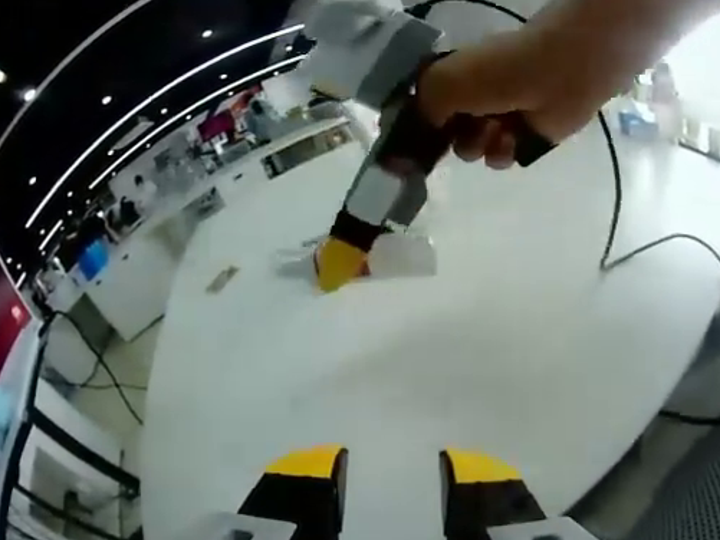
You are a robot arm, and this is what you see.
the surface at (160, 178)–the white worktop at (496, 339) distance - 542 cm
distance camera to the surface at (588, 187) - 36 cm
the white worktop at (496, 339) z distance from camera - 22 cm
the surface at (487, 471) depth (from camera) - 7 cm
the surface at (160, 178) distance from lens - 409 cm
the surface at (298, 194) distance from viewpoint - 74 cm
